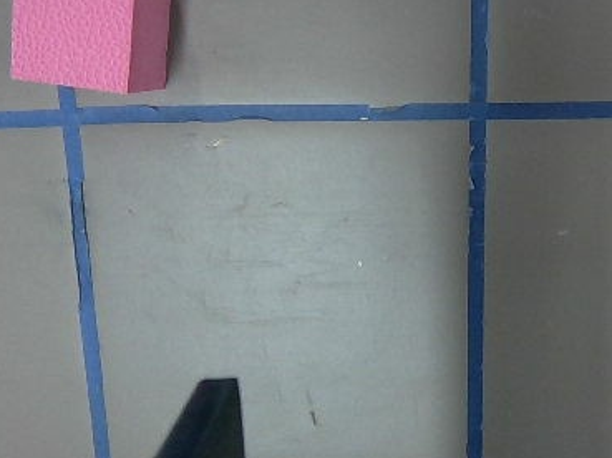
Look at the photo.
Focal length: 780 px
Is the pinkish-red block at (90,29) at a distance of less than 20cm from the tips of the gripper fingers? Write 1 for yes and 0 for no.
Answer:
0
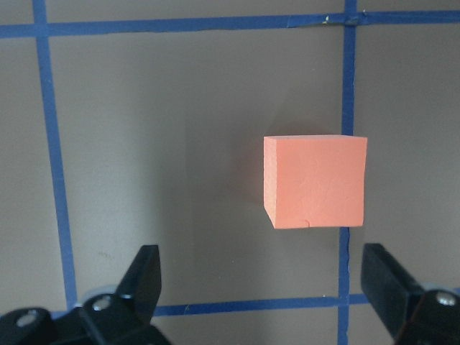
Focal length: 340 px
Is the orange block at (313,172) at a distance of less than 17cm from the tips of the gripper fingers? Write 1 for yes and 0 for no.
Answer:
1
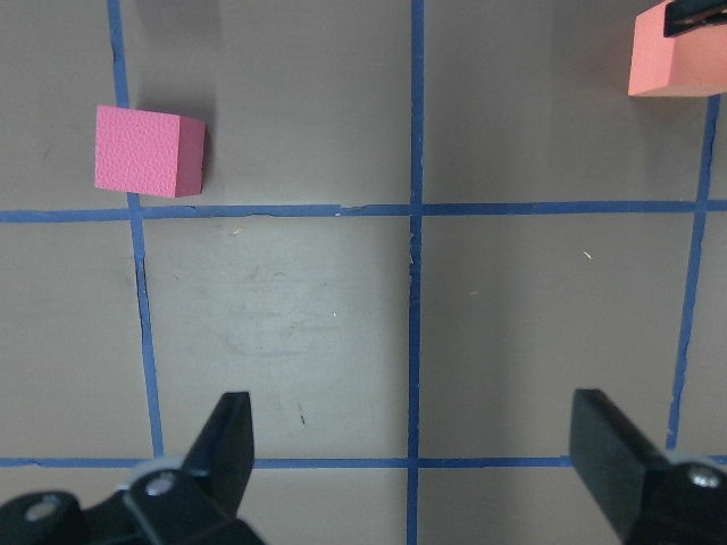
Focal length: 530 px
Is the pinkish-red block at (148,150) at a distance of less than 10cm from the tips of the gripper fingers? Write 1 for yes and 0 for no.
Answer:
0
